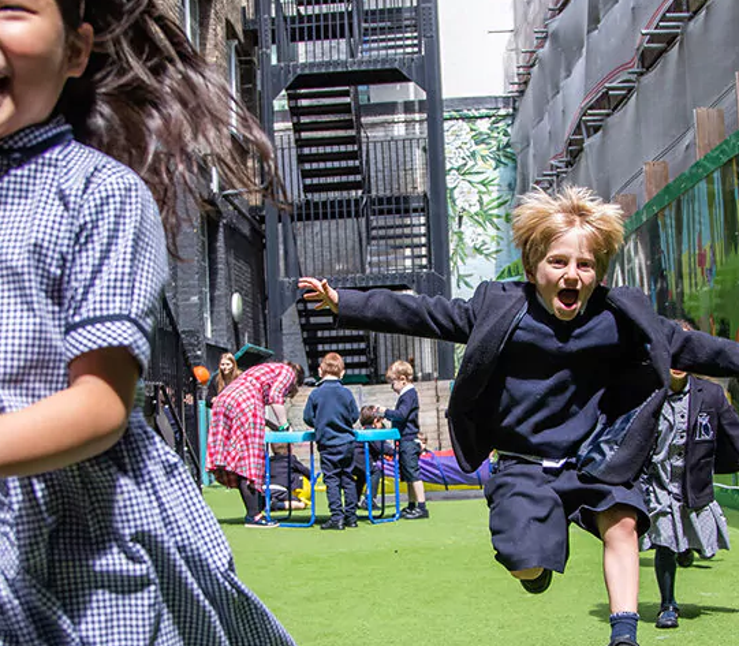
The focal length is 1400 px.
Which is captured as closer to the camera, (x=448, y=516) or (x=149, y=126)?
(x=149, y=126)

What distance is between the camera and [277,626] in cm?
202

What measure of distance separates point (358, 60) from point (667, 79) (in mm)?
9278

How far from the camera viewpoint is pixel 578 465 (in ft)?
14.5

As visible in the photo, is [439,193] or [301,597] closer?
[301,597]

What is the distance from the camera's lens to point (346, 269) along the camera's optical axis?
2514cm

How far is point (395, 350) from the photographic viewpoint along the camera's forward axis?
26.6 meters

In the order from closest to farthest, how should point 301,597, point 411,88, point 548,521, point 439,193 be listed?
point 548,521, point 301,597, point 439,193, point 411,88

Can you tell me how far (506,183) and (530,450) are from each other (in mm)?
26787

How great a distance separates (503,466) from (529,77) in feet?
81.3

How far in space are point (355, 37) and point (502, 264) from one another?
750 centimetres

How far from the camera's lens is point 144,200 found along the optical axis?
189 cm

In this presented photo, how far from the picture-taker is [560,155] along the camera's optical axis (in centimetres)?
2275

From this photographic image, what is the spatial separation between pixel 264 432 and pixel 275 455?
7.39 ft

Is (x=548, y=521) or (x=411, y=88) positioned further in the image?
(x=411, y=88)

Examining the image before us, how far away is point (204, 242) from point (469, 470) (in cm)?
1884

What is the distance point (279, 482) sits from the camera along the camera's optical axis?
50.1 ft

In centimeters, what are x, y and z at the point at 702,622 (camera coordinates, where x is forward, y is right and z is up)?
(649, 154, -138)

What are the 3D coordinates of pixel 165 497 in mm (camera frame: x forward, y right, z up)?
(1850, -266, -229)

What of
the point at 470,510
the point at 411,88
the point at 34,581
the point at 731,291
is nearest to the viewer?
the point at 34,581

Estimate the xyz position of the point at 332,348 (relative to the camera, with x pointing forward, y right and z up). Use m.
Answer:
(25.92, -0.68, -0.48)

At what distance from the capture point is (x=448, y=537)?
11429mm

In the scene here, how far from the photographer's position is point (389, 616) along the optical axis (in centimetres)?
703
